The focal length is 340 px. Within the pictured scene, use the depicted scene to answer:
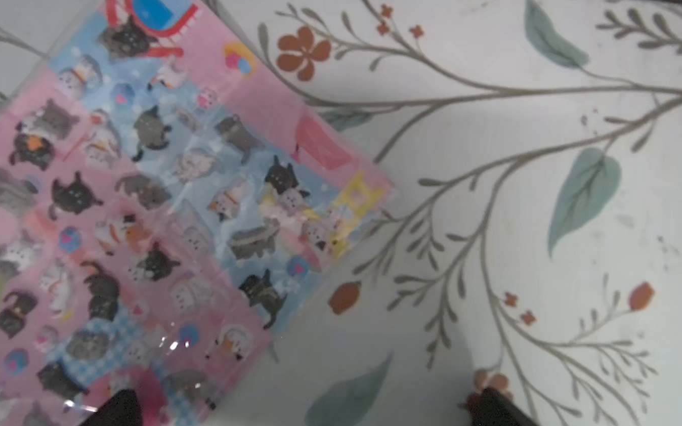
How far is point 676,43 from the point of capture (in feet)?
0.380

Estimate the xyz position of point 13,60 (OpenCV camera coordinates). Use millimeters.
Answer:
(-100, -44, 93)

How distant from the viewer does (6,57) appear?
9.3 centimetres

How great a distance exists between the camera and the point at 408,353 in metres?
0.100

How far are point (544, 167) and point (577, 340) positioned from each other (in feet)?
0.157

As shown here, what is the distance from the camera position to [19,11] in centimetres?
9.5

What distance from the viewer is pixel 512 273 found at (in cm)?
10.5

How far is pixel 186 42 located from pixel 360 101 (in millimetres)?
55

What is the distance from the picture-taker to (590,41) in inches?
4.46

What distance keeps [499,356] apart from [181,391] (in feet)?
0.300

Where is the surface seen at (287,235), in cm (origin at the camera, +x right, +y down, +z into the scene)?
(-1.6, 0.6, 9.9)

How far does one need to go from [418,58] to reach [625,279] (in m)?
0.086

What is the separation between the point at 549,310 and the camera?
10.6 cm

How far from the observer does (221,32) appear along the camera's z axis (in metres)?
0.101

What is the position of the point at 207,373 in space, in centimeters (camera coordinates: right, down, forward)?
(-3.8, 4.3, 9.3)

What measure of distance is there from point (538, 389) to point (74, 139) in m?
0.152

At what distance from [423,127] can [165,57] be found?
3.17 inches

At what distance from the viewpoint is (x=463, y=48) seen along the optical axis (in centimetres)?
10.9
